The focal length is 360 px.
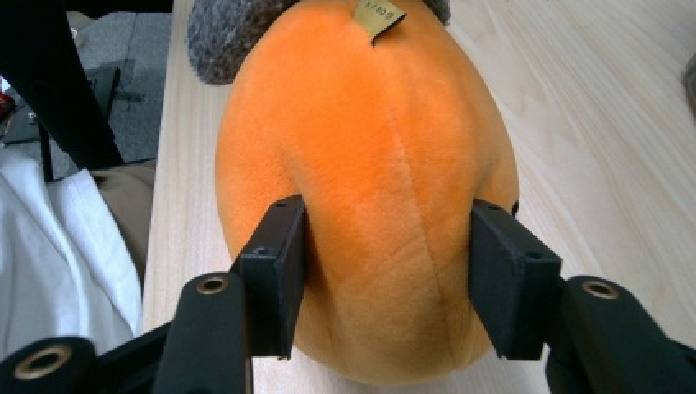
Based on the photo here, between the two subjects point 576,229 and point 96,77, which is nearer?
point 576,229

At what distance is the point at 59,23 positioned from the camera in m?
0.333

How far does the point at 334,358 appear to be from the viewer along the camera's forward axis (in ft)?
0.316

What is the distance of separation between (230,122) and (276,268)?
58 mm

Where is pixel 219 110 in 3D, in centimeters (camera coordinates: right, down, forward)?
(-8.9, -6.0, 24.7)

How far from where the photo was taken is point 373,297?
0.085 meters

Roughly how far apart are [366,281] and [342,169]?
2.7 centimetres

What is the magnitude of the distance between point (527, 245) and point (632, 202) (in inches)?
6.98

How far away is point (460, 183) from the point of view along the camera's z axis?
88 millimetres

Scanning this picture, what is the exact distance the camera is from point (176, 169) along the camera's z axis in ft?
0.727

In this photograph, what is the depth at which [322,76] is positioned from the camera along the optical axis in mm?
91

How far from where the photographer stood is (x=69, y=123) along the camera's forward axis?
412 millimetres

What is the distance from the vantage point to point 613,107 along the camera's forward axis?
0.237m

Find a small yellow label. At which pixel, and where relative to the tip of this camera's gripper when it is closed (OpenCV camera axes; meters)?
(378, 17), offset (-0.001, -0.053, -0.020)

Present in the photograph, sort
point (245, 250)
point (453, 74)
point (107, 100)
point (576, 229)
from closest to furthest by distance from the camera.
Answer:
point (245, 250) < point (453, 74) < point (576, 229) < point (107, 100)

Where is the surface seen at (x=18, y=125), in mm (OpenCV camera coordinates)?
(-1080, -234, 1165)

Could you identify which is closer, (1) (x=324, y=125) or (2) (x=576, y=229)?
(1) (x=324, y=125)

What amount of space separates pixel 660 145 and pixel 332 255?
0.241 m
